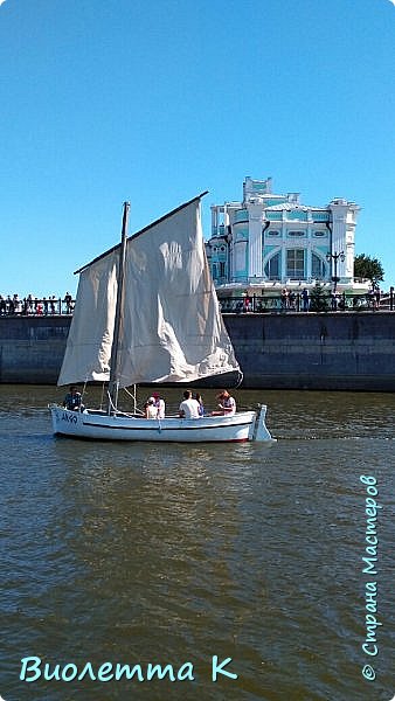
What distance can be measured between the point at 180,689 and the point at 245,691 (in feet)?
2.34

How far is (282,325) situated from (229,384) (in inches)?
196

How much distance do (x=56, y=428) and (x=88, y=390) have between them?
1775 cm

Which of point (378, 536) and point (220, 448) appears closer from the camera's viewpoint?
point (378, 536)

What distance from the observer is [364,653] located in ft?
28.5

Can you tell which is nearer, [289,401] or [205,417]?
[205,417]

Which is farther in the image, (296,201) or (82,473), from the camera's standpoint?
(296,201)

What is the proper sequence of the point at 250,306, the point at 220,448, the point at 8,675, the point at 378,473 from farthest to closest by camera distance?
the point at 250,306 → the point at 220,448 → the point at 378,473 → the point at 8,675

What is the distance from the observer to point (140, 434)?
24.5m

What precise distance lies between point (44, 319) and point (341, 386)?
67.6ft

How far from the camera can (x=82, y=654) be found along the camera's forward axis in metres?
8.64

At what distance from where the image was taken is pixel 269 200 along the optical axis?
7375 centimetres

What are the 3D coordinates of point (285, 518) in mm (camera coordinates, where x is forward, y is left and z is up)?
(14344, -1695, -3222)

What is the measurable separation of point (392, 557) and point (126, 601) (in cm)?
441

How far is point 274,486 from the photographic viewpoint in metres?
17.3

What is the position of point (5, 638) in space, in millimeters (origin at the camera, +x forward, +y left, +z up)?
(8984, 2313, -3466)

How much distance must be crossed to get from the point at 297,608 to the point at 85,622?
9.13 feet

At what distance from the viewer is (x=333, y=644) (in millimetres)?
8859

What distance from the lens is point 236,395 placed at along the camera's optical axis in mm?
40906

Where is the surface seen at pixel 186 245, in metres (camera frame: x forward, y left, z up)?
(25.48, 0.38, 3.57)

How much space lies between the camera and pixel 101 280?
86.8ft

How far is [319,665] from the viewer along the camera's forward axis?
839cm

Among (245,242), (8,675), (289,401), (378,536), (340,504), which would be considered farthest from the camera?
(245,242)
